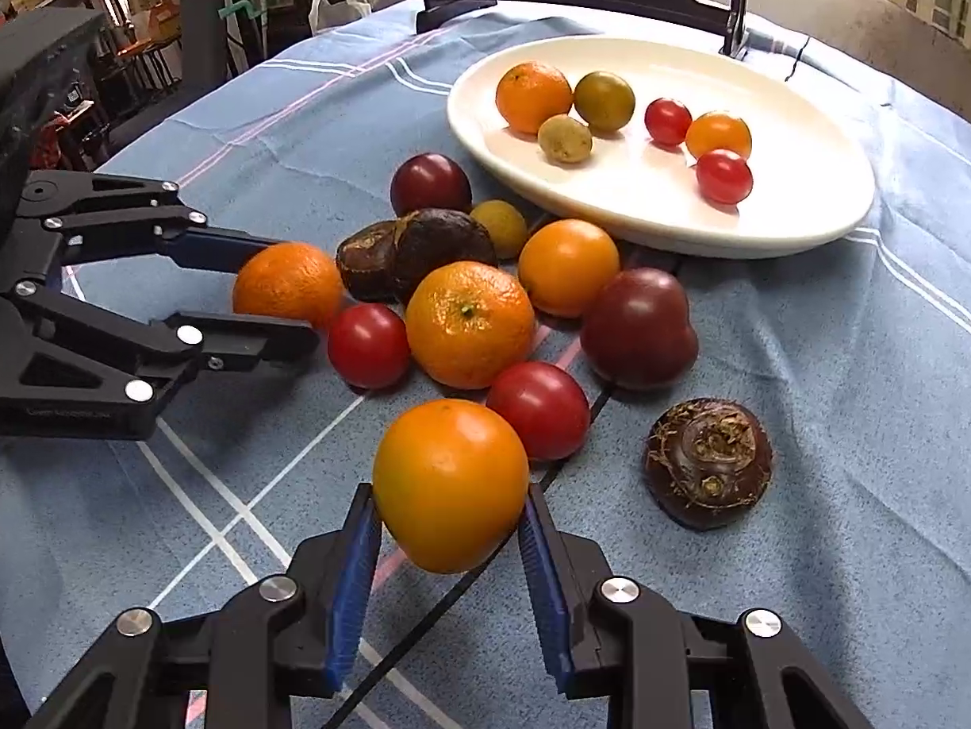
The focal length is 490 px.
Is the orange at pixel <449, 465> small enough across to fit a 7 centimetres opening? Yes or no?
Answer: Yes
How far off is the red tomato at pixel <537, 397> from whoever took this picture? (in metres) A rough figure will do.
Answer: 0.14 metres
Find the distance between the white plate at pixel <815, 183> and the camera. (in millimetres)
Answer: 210 millimetres
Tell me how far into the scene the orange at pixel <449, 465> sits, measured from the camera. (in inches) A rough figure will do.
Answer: 4 inches
